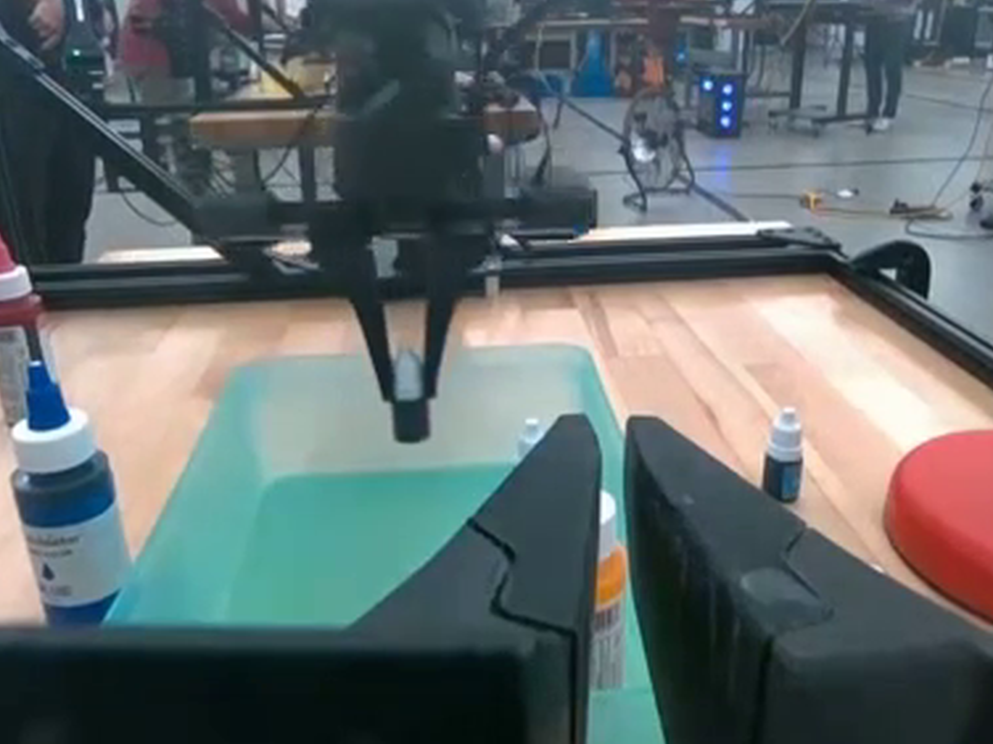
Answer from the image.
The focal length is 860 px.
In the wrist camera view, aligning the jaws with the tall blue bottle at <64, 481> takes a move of 16.3 centimetres left and 8.7 centimetres down.
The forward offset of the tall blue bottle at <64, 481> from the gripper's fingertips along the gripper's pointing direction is 14.9 centimetres.
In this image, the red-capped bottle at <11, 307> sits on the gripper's left.
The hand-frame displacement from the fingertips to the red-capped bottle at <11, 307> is 23.8 centimetres left, 6.3 centimetres down and 25.9 centimetres forward.
